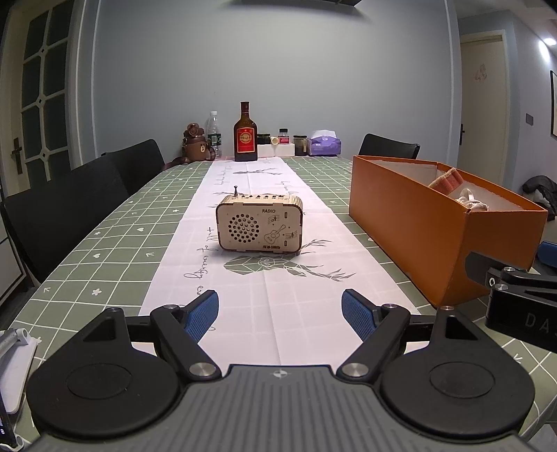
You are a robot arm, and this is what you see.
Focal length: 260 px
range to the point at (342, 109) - 113.6 cm
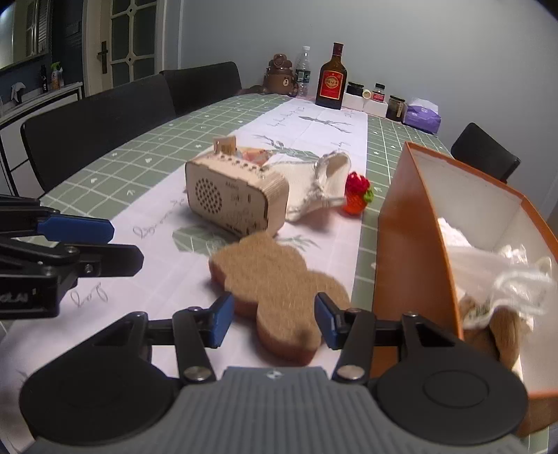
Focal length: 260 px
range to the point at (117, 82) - 129.7 cm
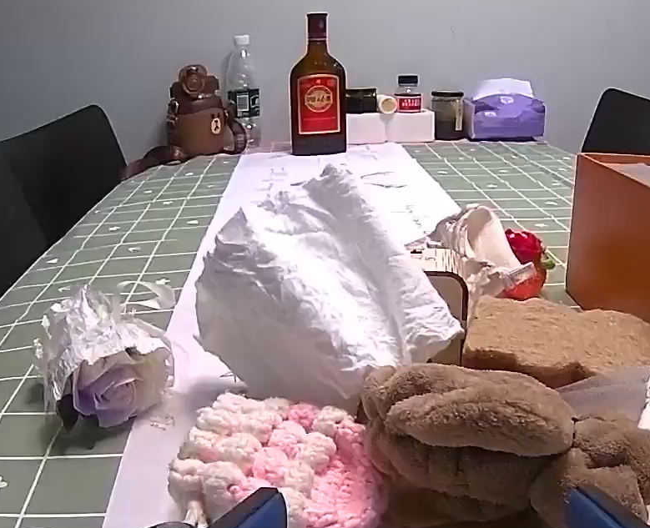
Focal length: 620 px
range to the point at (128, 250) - 63.5 cm
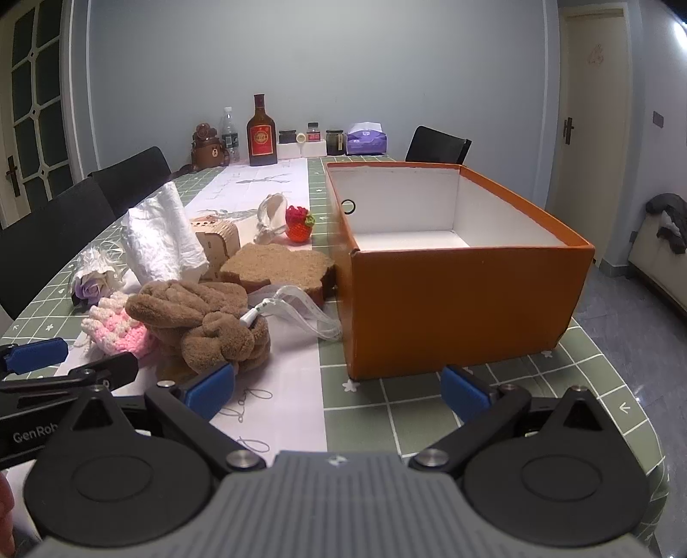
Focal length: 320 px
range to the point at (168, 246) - 31.1 cm
